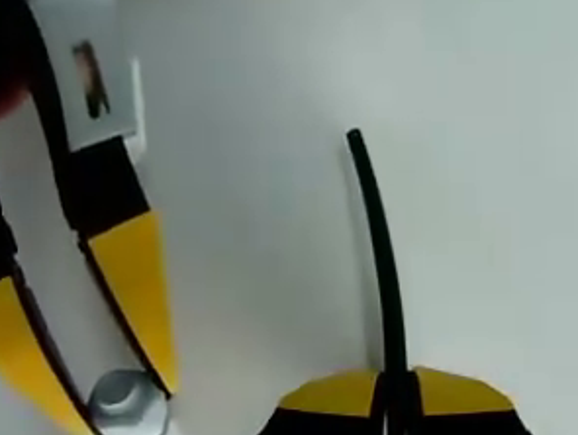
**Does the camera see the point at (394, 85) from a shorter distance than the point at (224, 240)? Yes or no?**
No.

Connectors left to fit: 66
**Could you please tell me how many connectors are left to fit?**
66 connectors

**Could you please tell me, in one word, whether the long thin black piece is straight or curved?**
Curved

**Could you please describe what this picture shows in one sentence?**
Yellow and black gripper-like jaws are seen over a pale surface, with a slender black cable-like piece rising from the bottom and a silver metal piece between the jaws at the left.

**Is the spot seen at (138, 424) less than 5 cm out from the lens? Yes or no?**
No.

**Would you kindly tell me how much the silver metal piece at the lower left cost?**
I'm sorry, but I can't tell its price from the photo.

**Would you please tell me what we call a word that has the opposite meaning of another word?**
A word with the opposite meaning is called an antonym.

